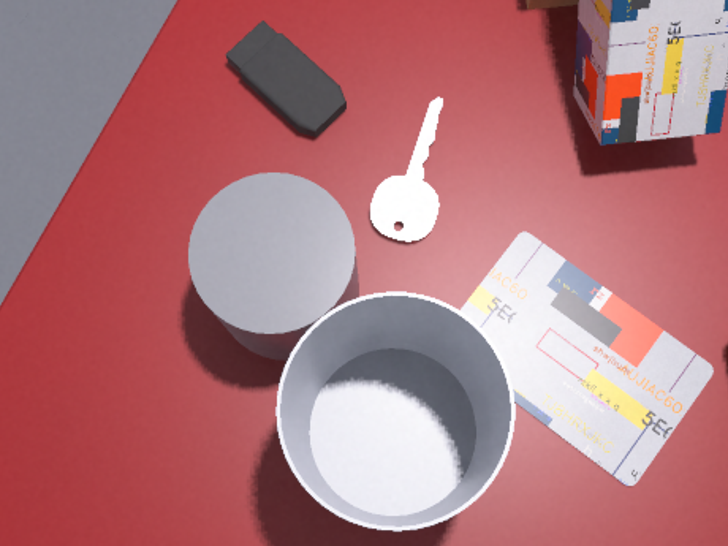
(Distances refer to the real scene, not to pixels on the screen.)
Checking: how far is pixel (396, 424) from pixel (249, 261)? 8.1 cm
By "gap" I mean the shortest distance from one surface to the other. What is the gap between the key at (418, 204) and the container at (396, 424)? 4.0 cm
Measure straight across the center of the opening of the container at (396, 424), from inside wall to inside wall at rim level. 6.3 cm
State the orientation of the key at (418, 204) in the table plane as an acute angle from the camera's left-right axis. 72 degrees
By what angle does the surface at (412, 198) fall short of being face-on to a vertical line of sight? 0 degrees
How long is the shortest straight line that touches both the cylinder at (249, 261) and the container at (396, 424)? 0.6 cm
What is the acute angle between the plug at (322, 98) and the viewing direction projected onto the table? 41 degrees
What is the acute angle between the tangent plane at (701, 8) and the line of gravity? 40 degrees
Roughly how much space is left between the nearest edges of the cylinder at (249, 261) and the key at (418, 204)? 1.3 cm
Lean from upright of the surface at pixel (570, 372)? 90 degrees
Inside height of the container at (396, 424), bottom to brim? 7.5 cm
